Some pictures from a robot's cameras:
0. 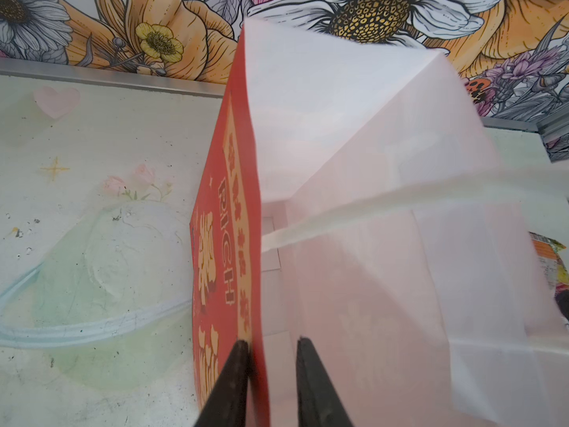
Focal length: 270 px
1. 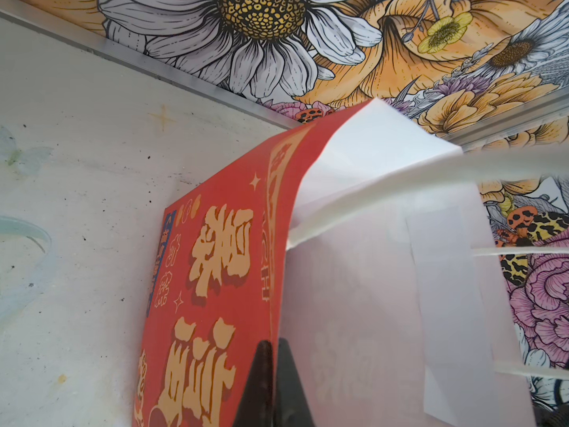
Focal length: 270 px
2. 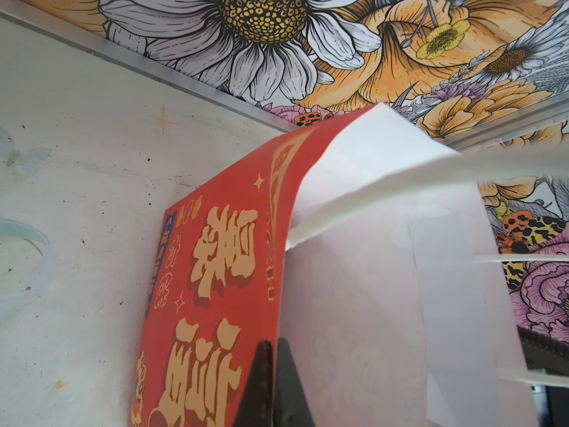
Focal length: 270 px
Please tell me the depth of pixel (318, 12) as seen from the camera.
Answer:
It's roughly 0.314 metres from the lens.
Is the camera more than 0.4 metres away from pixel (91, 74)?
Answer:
no
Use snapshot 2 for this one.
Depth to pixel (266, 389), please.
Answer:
Depth: 0.072 metres.
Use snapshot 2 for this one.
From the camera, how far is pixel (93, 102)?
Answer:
Pixel (93, 102) sits about 0.278 metres away.
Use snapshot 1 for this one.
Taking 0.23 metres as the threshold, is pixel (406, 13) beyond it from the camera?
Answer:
yes
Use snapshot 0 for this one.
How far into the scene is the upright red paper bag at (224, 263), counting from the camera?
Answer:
The depth is 0.115 metres.
